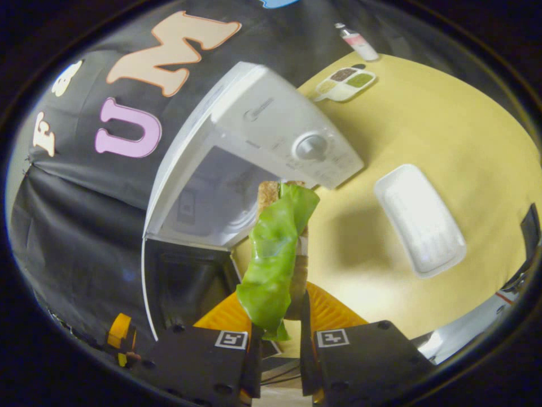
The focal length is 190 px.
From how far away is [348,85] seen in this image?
326mm

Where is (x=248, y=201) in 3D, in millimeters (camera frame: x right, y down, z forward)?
(-51, -5, 414)

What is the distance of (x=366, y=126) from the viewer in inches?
11.36

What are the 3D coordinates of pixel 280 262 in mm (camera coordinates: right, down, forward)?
(5, 38, 97)

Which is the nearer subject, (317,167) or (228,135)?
(228,135)

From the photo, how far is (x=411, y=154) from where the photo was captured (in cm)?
21.4

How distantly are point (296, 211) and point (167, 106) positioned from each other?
0.58m

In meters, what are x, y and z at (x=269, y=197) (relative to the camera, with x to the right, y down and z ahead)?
(-0.001, -0.005, 0.129)

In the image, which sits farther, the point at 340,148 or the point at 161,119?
the point at 161,119

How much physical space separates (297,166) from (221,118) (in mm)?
119

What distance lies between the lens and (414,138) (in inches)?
8.32

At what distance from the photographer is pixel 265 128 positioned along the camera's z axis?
171mm

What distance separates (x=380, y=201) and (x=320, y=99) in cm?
34.9

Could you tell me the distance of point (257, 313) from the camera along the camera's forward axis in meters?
0.08

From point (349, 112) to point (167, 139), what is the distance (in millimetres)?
573

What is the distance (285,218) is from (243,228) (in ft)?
1.02

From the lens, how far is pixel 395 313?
16.3cm

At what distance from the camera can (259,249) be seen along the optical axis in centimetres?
10.2

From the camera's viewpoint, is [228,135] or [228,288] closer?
[228,135]

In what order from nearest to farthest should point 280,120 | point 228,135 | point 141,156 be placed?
point 280,120, point 228,135, point 141,156

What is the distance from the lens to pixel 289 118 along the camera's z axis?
165mm

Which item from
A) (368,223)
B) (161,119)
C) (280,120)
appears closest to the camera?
(280,120)

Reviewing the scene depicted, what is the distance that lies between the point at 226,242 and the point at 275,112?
38.2cm
